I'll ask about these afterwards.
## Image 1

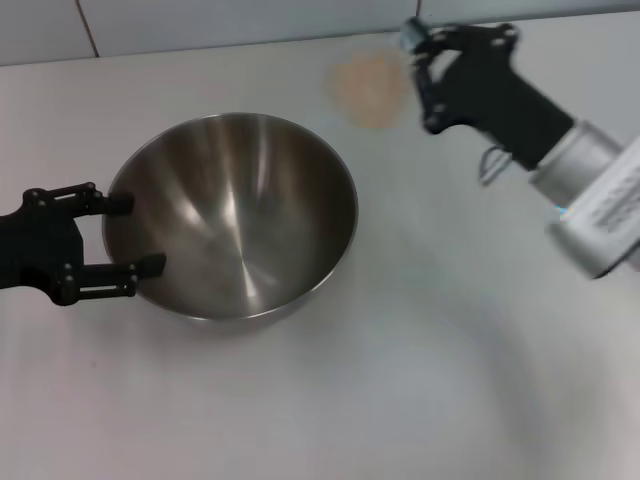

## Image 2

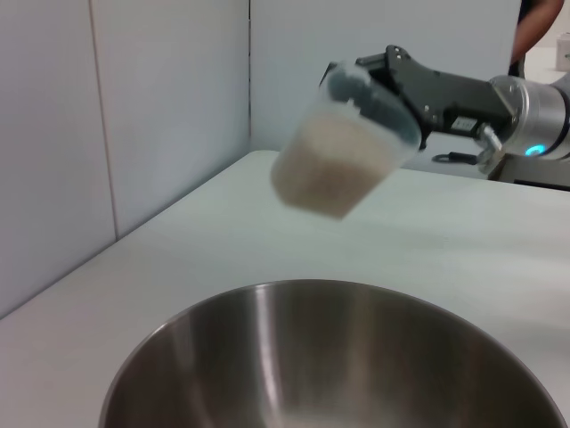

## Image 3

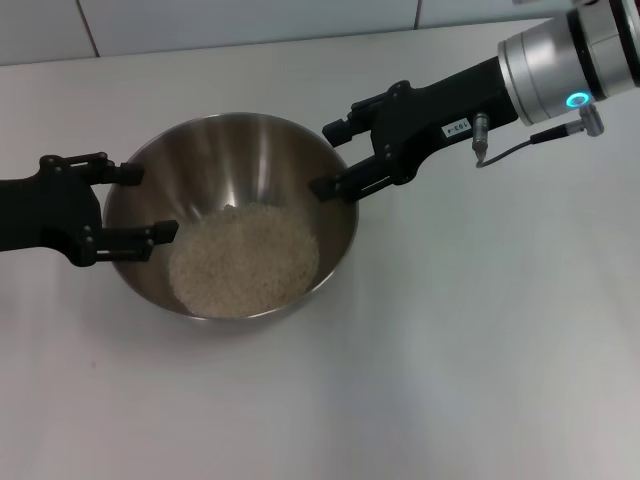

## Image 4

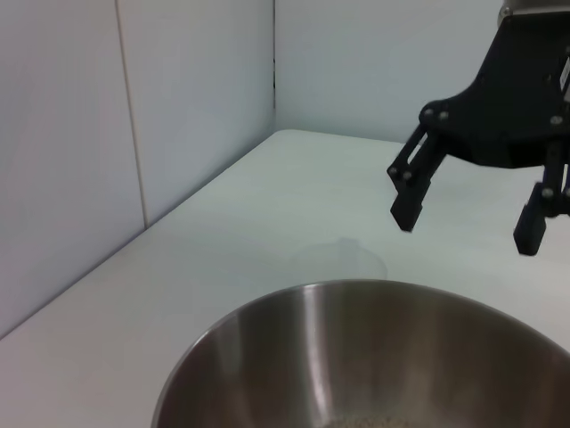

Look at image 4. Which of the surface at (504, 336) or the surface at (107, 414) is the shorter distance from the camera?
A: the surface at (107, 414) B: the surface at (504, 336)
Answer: B
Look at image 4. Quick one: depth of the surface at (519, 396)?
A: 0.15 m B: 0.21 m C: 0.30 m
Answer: C
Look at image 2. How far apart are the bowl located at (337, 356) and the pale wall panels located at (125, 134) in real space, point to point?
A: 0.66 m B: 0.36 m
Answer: B
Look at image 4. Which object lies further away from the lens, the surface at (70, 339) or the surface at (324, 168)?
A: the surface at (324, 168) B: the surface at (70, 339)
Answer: A
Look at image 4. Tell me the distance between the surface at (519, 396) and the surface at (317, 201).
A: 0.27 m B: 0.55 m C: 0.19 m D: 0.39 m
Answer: D
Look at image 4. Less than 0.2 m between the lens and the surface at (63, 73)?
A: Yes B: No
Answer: B
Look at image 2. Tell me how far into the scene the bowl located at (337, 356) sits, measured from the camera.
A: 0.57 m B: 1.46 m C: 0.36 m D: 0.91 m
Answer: C
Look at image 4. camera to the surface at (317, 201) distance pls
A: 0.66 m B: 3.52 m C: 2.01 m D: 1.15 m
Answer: A
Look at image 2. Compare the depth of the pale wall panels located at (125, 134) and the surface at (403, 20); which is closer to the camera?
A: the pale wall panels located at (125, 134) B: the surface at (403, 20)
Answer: A
